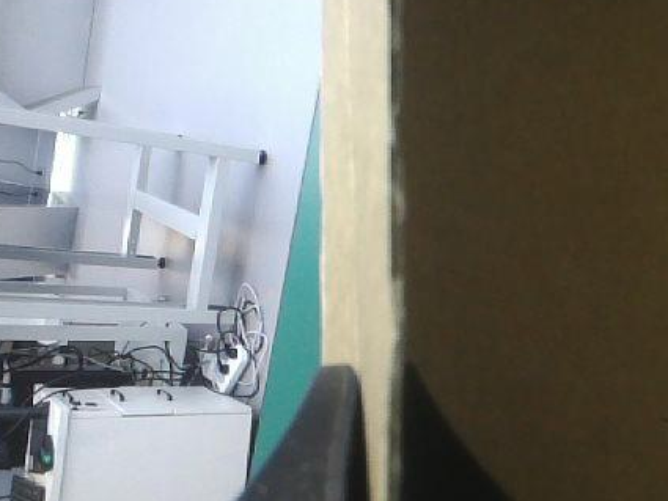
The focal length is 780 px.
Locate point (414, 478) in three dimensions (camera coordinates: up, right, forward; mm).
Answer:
(-24, 9, 85)

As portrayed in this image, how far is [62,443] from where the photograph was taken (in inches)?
86.76

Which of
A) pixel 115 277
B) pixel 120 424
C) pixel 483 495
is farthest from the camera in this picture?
pixel 115 277

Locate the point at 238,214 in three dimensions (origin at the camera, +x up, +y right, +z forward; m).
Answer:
(0.124, -0.326, 2.652)

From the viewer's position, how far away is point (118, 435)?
227.2 cm

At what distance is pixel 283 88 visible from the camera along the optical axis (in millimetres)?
2472

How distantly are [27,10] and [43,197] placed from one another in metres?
0.980

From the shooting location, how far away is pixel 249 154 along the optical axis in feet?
8.478

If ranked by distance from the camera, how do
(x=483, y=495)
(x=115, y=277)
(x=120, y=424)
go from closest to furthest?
1. (x=483, y=495)
2. (x=120, y=424)
3. (x=115, y=277)

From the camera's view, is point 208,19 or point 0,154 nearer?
point 208,19

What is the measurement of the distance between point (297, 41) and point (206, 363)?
1.153 meters

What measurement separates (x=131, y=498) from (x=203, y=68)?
158.4 centimetres

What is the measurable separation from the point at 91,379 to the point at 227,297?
53.4cm

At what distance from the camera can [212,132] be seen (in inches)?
113.33

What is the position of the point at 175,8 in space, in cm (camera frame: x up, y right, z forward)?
(103.7, -67.7, 331.5)

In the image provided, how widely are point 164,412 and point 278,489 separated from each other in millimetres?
2356

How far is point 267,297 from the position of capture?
7.991ft

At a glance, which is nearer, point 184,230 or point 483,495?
point 483,495

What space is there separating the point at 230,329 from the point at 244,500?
102.32 inches

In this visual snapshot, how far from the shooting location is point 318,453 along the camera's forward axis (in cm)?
9.0

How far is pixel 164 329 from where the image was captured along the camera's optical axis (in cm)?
279.3

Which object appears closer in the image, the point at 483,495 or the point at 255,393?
the point at 483,495

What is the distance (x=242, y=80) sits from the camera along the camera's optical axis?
2721 millimetres
